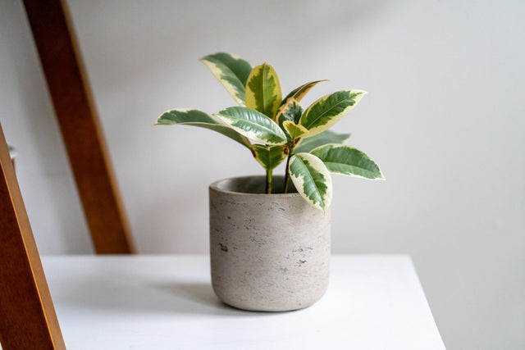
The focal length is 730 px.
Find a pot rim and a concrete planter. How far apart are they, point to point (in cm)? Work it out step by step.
Pot rim: at (244, 193), depth ≈ 80.7 cm
Concrete planter: at (267, 247), depth ≈ 80.4 cm
Gap across the image ≈ 6.3 cm
Depth gap = 80.7 − 80.4 = 0.3 cm
Straight-line distance = √(gap across the image² + depth gap²) = √(6.3² + 0.3²) = 6.3 cm
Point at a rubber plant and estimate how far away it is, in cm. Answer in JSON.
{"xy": [283, 128], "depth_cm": 82.2}
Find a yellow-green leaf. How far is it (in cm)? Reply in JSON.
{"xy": [263, 90], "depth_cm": 81.4}
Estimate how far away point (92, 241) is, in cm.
113.9
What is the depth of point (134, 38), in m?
1.06
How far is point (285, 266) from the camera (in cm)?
80.8
